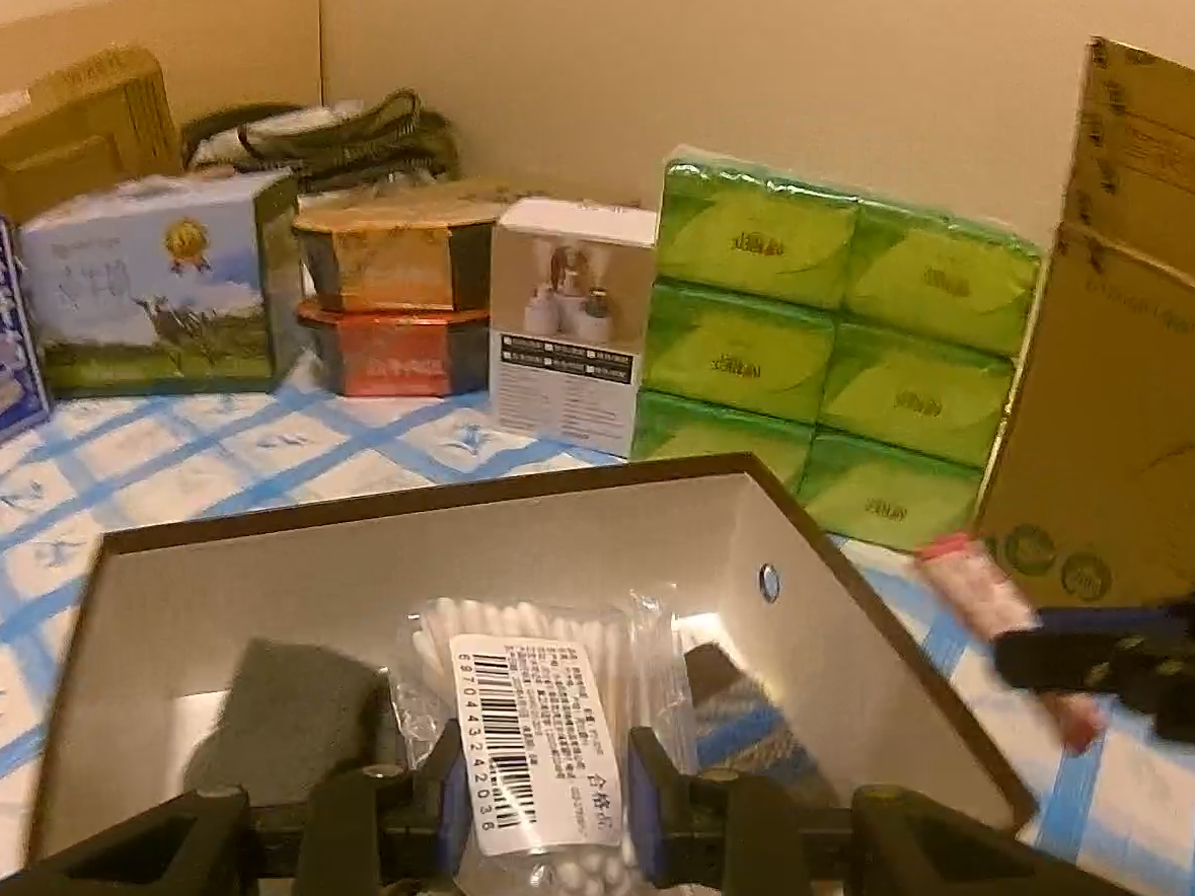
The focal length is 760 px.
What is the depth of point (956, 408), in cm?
46.4
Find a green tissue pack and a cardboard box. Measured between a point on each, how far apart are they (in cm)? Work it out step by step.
Green tissue pack: pixel (734, 352), depth ≈ 50.3 cm
Cardboard box: pixel (92, 127), depth ≈ 95.7 cm
Difference in the image plane ≈ 108.2 cm
Depth difference = 95.7 − 50.3 = 45.4 cm
Straight-line distance = √(difference in the image plane² + depth difference²) = √(108.2² + 45.4²) = 117.3 cm
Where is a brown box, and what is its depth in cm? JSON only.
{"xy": [1190, 434], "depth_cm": 34.5}
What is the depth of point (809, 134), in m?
0.913
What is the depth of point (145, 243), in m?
0.598
